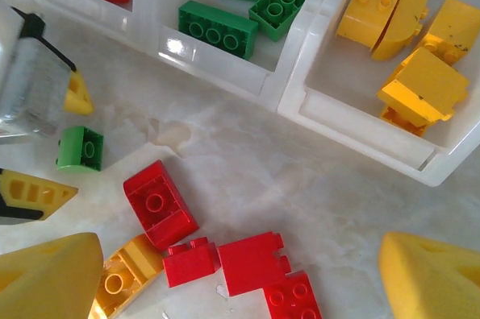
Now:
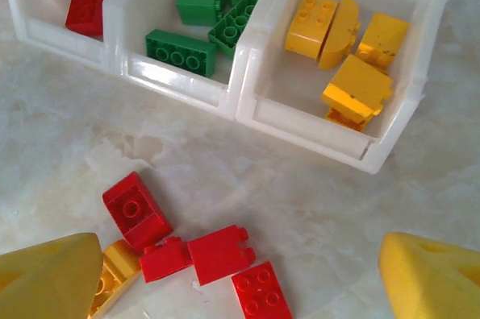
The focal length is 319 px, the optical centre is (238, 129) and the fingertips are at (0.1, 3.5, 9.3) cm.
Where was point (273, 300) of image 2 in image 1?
[308, 317]
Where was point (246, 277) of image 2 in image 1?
[280, 290]
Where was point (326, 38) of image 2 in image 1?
[388, 24]
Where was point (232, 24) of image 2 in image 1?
[277, 0]
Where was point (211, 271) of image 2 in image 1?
[242, 280]
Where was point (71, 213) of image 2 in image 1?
[87, 199]
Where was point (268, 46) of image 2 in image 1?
[326, 30]
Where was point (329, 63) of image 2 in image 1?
[385, 53]
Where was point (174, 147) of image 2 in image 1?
[203, 136]
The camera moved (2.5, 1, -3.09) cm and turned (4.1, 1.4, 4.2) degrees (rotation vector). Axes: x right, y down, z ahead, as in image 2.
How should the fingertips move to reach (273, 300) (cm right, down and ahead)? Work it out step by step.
Match in image 1: (308, 317)
Lens distortion: small
With the camera's turn undone = (308, 317) rotated by (-4.1, -1.4, -4.2) degrees = (318, 342)
Disparity in x = 318 - 273 = 45 px
Pixels from centre = 318 - 238 = 80 px
Depth = (focal length × move right - pixels from centre × move ahead) / disparity = (319 × 2.5 - 80 × (-3.09)) / 45 = (797.5 - (-247.2)) / 45 = 1044.7 / 45 = 23.2 cm
Right of the camera = (x - centre x) × depth / focal length = (273 - 238) × 23.2 / 319 = 2.5 cm
Down from the camera = (y - centre y) × depth / focal length = (300 - 129) × 23.2 / 319 = 12.4 cm
From the fingertips = (right, down, depth) - fingertips = (2.5, 12.4, 23.2) - (0.1, 3.5, 9.3) = (2.4, 8.9, 13.9) cm
Is that point where the fingertips would close? no
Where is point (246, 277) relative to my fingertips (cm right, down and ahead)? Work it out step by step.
Match in image 1: (280, 290)
Lens distortion: small
With the camera's turn undone = (280, 290) rotated by (-4.1, -1.4, -4.2) degrees = (287, 316)
Disparity in x = 287 - 246 = 41 px
Pixels from centre = 287 - 238 = 49 px
Depth = (focal length × move right - pixels from centre × move ahead) / disparity = (319 × 2.5 - 49 × (-3.09)) / 41 = (797.5 - (-151.41)) / 41 = 948.91 / 41 = 23.1 cm
Right of the camera ≈ 0.5 cm
Down from the camera ≈ 10.9 cm
From the fingertips = (right, down, depth) - fingertips = (0.5, 10.9, 23.1) - (0.1, 3.5, 9.3) = (0.4, 7.4, 13.8) cm
Is that point where the fingertips would close? no
